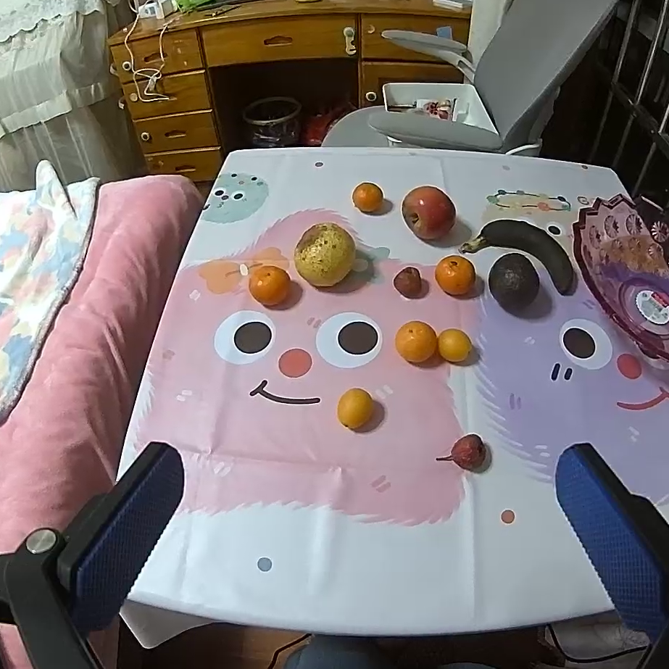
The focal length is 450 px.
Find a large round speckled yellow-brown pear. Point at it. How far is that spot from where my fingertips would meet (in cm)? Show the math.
Where the fingertips would meet: pixel (364, 438), depth ≈ 13.1 cm
Large round speckled yellow-brown pear: pixel (325, 253), depth ≈ 47.0 cm
Ahead = object depth − fingertip depth = 47.0 − 13.1 = 33.9 cm
Right of the fingertips ≈ -4.2 cm
Down from the fingertips ≈ -10.7 cm
Straight-line distance = √(ahead² + right² + down²) = √(33.9² + (-4.2)² + (-10.7)²) = 35.8 cm
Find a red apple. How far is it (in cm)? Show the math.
Position in the image: (430, 214)
Opposite edges: (414, 189), (444, 234)
Size in pixels = √((444 − 414)² + (234 − 189)²) = 54 px
True size ≈ 6.5 cm
Depth = focal length × true size / size in pixels = 450 × 6.5 / 54 = 54.2 cm
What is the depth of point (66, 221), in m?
0.78
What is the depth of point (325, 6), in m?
1.07
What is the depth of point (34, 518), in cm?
45.1
